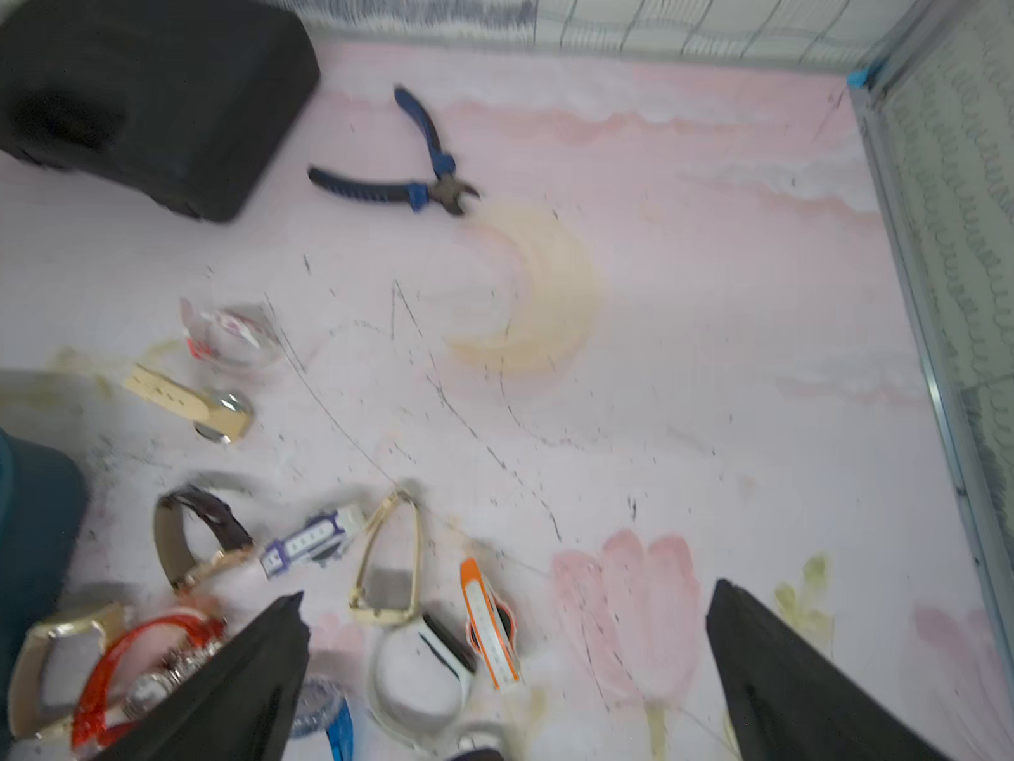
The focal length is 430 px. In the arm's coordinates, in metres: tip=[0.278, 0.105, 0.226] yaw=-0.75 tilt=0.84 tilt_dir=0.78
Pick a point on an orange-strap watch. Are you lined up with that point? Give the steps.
Orange-strap watch: at (490, 626)
Where the gripper would land if it went straight down: (493, 572)
Gap right in the picture: about -0.002 m
Gap up in the picture: about -0.026 m
Picture right, in the arm's axes = (cos(yaw), sin(yaw)) = (cos(-0.75), sin(-0.75)) = (0.732, -0.682)
Picture up, in the arm's axes = (-sin(yaw), cos(yaw)) = (0.682, 0.732)
Move = gap right * picture right + gap up * picture up = -0.002 * (0.732, -0.682) + (-0.026) * (0.682, 0.732) = (-0.019, -0.018) m
Goal = tip + move = (0.278, 0.105) + (-0.019, -0.018) = (0.259, 0.087) m
Length of the move = sqrt((-0.019)^2 + (-0.018)^2) = 0.026 m
Lined up (within 0.02 m)? 0.026 >= 0.02, so no
